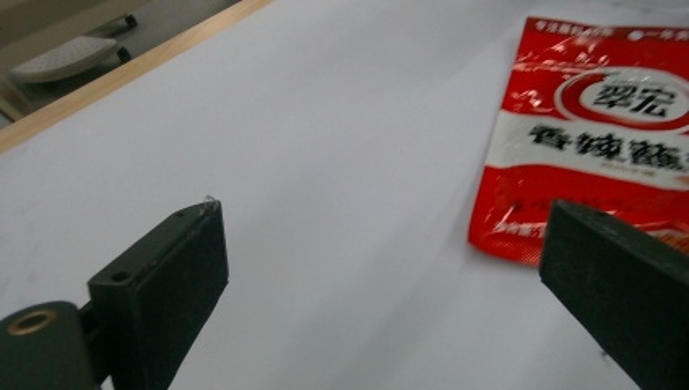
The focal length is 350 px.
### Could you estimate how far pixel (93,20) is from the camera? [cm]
The depth is 113.3 centimeters.

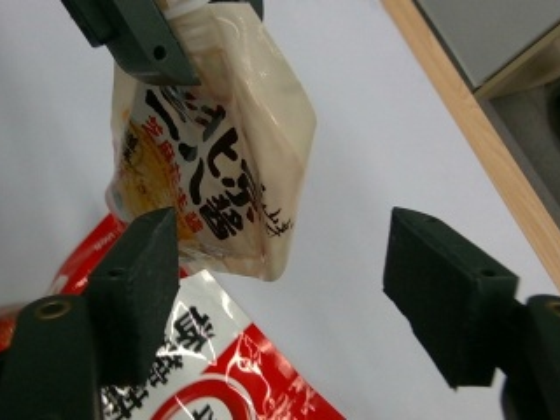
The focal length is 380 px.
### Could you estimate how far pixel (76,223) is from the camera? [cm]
The depth is 25.0 centimeters.

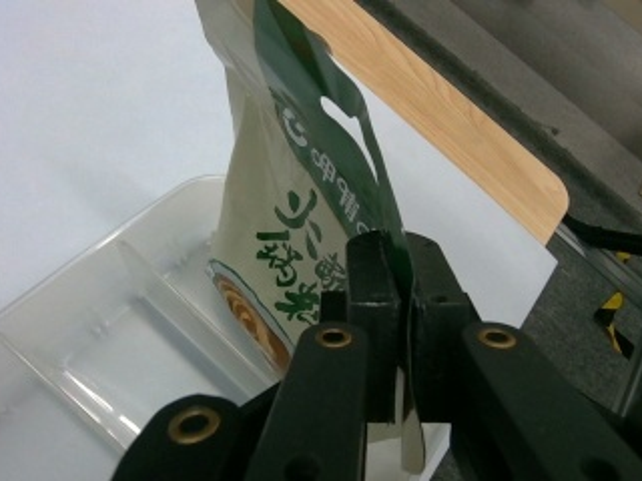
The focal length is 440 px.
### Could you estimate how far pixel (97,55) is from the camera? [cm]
The depth is 28.0 centimeters.

